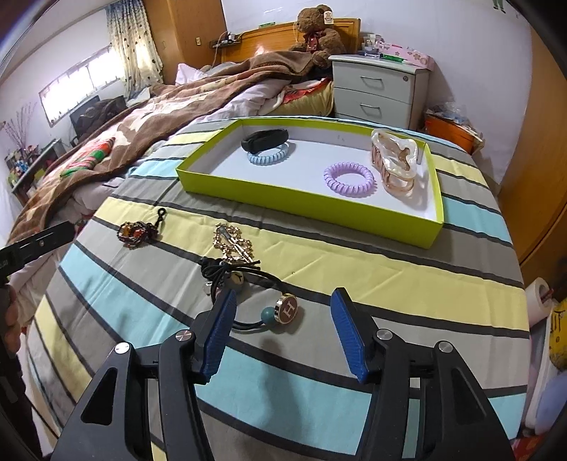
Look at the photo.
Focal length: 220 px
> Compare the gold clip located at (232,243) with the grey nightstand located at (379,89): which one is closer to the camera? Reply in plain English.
Of the gold clip located at (232,243) and the grey nightstand located at (379,89), the one in front from the camera's view is the gold clip.
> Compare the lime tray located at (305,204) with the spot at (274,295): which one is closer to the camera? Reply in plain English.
Of the lime tray located at (305,204) and the spot at (274,295), the one in front from the camera's view is the spot at (274,295).
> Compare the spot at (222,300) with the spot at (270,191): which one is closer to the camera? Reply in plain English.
Of the spot at (222,300) and the spot at (270,191), the one in front from the camera's view is the spot at (222,300).
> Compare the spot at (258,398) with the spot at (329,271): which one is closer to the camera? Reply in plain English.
Of the spot at (258,398) and the spot at (329,271), the one in front from the camera's view is the spot at (258,398).
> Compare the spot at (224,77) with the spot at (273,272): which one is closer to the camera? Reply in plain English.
Of the spot at (224,77) and the spot at (273,272), the one in front from the camera's view is the spot at (273,272).
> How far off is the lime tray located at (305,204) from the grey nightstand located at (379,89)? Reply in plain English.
The direct distance between the grey nightstand located at (379,89) and the lime tray located at (305,204) works out to 89.1 centimetres.
